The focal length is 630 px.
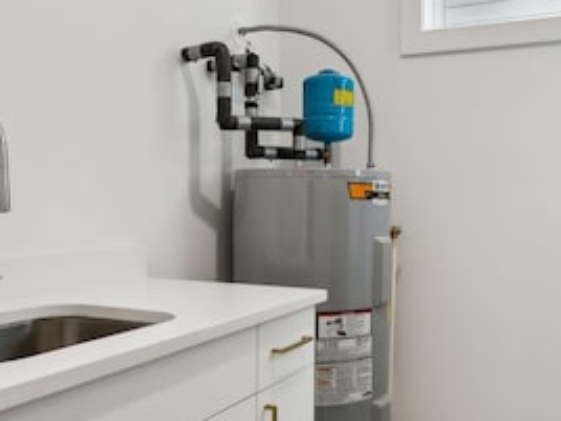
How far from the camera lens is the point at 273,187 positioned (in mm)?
2080

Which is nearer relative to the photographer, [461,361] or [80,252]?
[80,252]

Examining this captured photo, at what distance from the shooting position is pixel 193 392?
1179mm

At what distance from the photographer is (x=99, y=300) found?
1.53m

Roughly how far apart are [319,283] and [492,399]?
90 cm

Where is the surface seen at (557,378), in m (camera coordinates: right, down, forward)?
(1.03, 0.62, 2.24)

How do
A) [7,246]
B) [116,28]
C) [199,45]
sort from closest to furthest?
[7,246] → [116,28] → [199,45]

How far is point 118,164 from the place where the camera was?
188cm

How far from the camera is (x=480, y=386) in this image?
2.38m

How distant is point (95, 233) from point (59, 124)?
1.04ft

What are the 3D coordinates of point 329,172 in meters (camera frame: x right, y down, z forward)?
(0.17, -0.12, 2.01)

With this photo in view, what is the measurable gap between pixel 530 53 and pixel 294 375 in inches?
60.4

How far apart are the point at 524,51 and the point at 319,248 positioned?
1102 mm

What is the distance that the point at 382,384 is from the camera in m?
2.18

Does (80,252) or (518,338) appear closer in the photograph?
(80,252)

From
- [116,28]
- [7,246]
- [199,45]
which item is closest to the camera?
[7,246]

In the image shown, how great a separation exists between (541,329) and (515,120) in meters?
0.79

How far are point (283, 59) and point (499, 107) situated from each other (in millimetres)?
958

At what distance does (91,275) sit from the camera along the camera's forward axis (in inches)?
69.0

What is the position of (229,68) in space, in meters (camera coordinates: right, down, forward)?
(-0.16, -0.48, 2.12)

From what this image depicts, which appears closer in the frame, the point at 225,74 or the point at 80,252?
the point at 80,252

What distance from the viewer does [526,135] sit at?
2.29m

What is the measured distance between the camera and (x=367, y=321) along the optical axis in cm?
208
